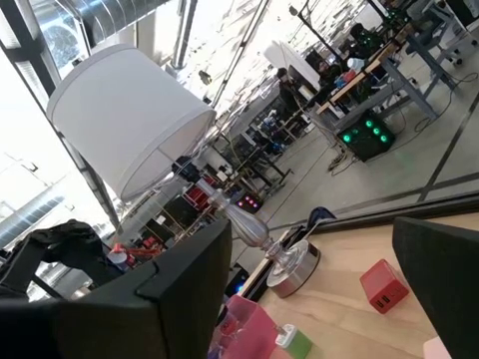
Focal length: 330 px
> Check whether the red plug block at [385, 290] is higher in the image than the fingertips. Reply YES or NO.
NO
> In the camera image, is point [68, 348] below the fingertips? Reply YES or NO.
YES
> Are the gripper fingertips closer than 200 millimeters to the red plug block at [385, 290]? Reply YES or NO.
NO
